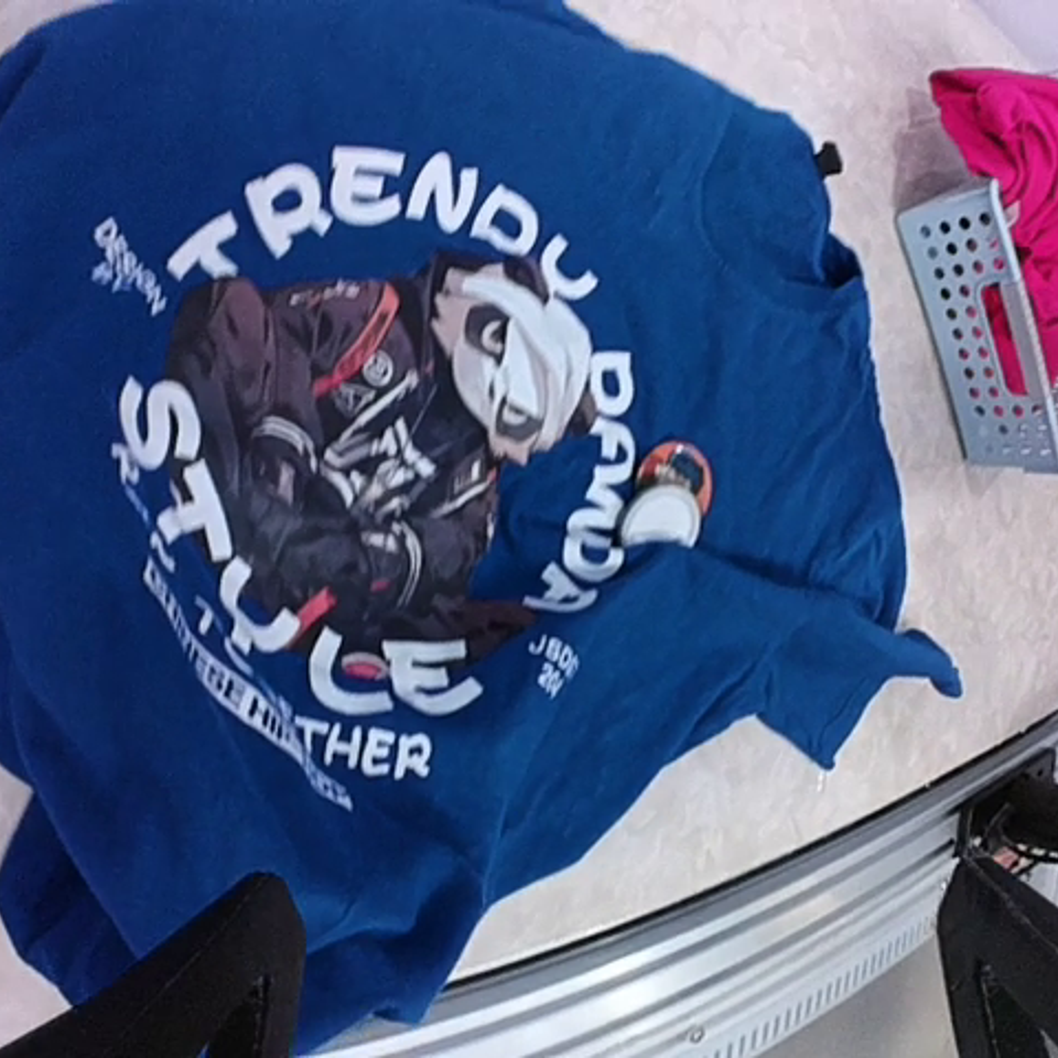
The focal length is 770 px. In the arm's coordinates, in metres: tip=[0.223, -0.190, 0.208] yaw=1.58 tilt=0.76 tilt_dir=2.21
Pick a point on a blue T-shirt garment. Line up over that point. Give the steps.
Blue T-shirt garment: at (320, 318)
Going straight down, the gripper lands at: (285, 685)
Gap right in the image ≈ 0.018 m
Gap up in the image ≈ 0.121 m
Image right, in the arm's axes = (cos(yaw), sin(yaw)) = (cos(1.58), sin(1.58)) = (-0.009, 1.000)
Image up, in the arm's axes = (-sin(yaw), cos(yaw)) = (-1.000, -0.009)
Move = gap right * image right + gap up * image up = 0.018 * (-0.009, 1.000) + 0.121 * (-1.000, -0.009) = (-0.121, 0.017) m
New position = tip + move = (0.223, -0.190) + (-0.121, 0.017) = (0.102, -0.173) m
Distance to move = sqrt((-0.121)^2 + 0.017^2) = 0.122 m
Lined up already (within 0.02 m)? 0.122 >= 0.02, so no
